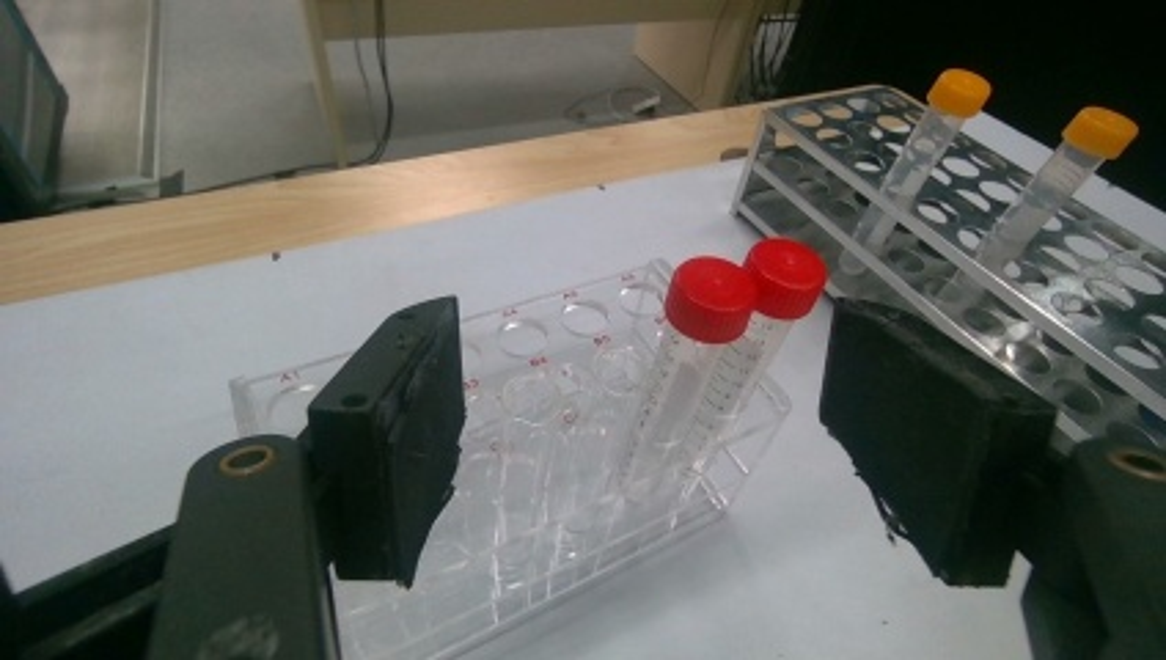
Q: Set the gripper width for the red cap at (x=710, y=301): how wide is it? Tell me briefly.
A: 2.0 cm wide.
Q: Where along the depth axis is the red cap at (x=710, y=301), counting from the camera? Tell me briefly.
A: About 13.9 cm from the camera.
